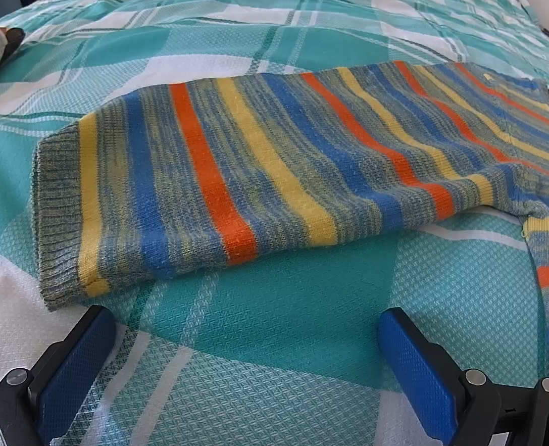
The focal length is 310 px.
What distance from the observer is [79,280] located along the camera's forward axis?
0.288 ft

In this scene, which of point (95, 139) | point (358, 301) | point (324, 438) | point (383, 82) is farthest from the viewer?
point (383, 82)

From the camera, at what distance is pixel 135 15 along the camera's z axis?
0.274m

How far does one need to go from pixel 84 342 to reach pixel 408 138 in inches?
6.54

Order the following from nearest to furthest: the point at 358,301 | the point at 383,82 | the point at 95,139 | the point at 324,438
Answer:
the point at 324,438 → the point at 358,301 → the point at 95,139 → the point at 383,82

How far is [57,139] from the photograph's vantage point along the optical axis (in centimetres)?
11.0

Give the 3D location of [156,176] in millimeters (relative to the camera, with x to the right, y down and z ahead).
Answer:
(-47, -19, 118)

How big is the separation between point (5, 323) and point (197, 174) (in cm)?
9.6

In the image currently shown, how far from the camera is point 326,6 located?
0.295 metres

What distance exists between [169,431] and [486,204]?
0.509ft

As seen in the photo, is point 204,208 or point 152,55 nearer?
point 204,208

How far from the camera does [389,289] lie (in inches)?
3.91

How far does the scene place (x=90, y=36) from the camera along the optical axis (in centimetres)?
23.7

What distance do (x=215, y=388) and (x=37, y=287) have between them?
73 mm

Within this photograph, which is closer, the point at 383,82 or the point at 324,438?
the point at 324,438

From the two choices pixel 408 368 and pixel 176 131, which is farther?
pixel 176 131

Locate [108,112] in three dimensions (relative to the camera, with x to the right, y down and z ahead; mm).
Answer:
(-78, -53, 127)

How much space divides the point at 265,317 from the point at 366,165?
0.248ft

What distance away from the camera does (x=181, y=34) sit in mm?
210

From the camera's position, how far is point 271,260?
101mm

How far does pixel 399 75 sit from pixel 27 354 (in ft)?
0.819

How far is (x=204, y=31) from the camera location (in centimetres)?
21.1

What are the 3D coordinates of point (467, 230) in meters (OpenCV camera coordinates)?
(0.085, 0.003, 0.118)
